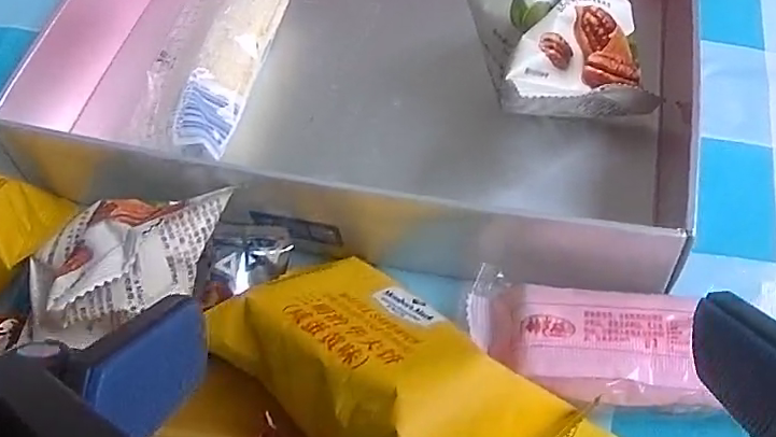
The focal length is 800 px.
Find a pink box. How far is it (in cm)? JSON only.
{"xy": [375, 129], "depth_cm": 31.3}
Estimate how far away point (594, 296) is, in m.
0.238
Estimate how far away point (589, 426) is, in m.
0.220
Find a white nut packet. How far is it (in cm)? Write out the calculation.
Location: (553, 28)
Endpoints: (482, 44), (629, 2)
Size in pixels = sqrt((629 - 482)^2 + (44 - 2)^2) = 153 px
Actual size ≈ 5.6 cm
Distance from the camera = focal length * actual size / size in pixels = 800 * 5.6 / 153 = 29.3 cm
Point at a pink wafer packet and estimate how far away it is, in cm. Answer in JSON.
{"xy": [595, 349], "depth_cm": 22.4}
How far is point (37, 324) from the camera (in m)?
0.228
